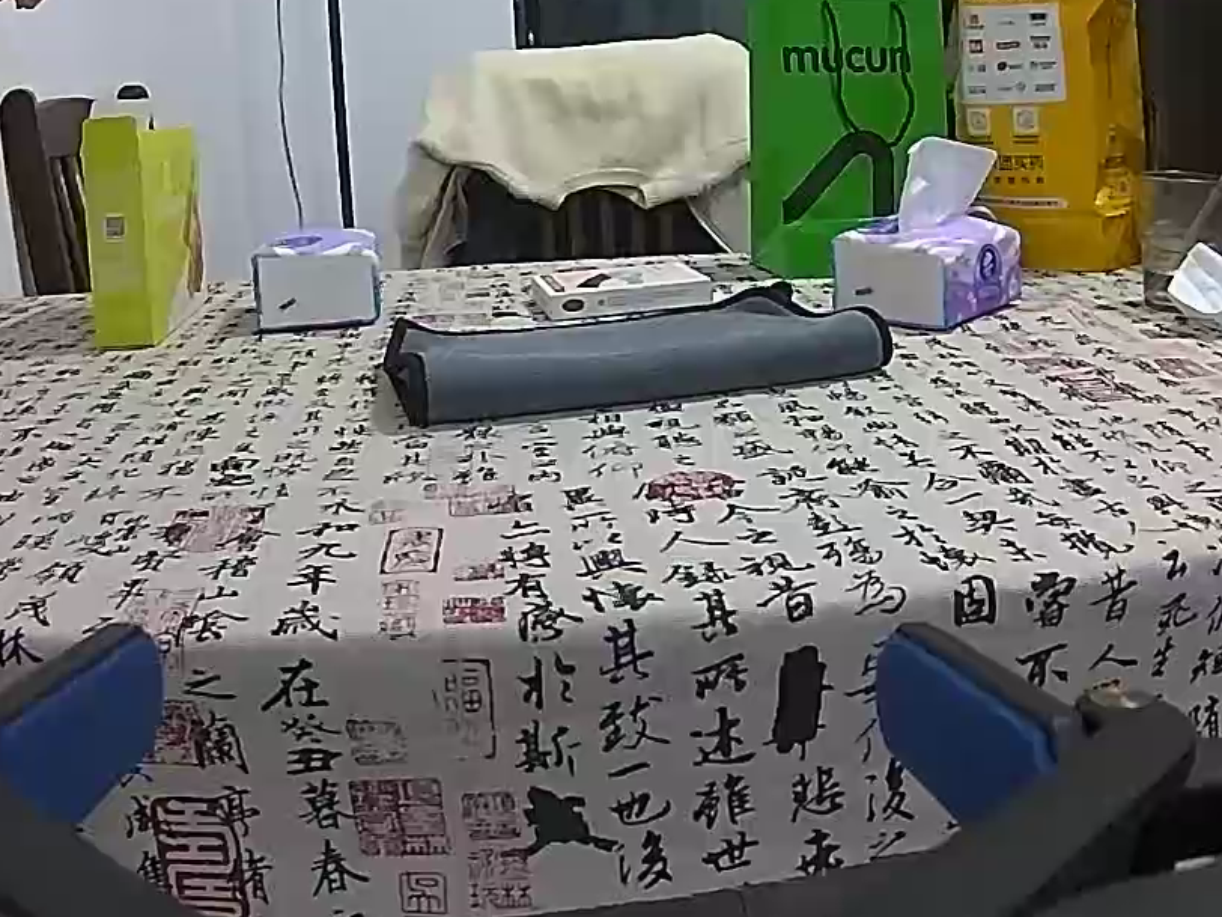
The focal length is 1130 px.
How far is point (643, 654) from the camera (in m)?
0.39
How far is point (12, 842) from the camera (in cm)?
6.8
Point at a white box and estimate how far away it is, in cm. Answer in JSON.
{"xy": [315, 280], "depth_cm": 89.2}
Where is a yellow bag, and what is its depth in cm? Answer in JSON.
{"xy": [1051, 21], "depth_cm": 93.9}
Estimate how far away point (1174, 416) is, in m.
0.55
